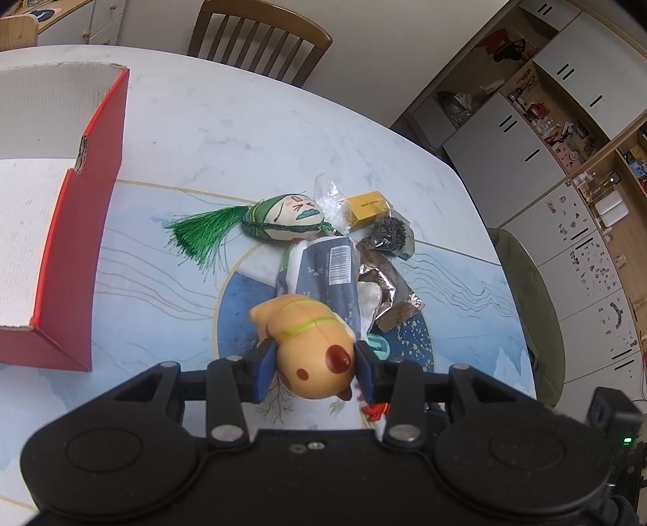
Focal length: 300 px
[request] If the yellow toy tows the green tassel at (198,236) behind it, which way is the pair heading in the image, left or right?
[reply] Right
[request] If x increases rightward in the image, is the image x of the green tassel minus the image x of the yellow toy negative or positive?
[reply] Negative
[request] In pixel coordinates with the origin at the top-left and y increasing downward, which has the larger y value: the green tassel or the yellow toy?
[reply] The yellow toy
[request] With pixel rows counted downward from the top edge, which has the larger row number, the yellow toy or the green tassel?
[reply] The yellow toy
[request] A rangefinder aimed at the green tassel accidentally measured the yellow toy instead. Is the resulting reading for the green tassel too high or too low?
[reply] Too low
